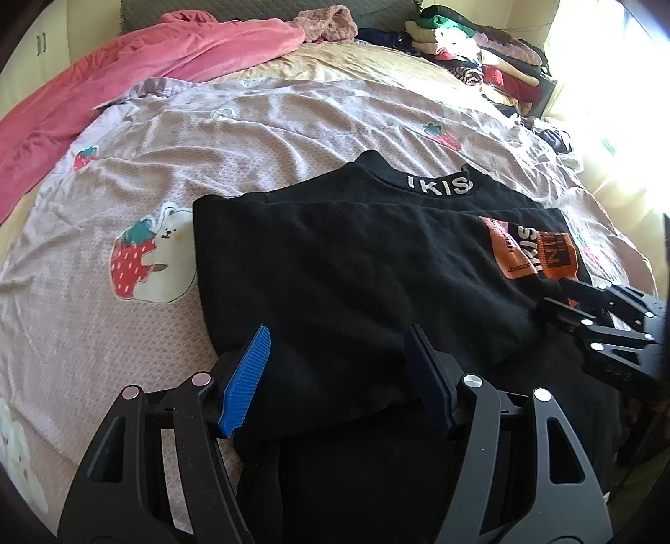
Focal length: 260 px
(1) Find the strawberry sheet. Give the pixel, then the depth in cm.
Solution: [251, 138], 24.3 cm
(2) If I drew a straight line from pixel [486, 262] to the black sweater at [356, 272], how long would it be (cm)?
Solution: about 10.9 cm
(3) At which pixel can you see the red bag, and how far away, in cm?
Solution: not visible
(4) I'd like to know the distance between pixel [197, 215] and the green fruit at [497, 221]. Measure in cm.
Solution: not in this picture
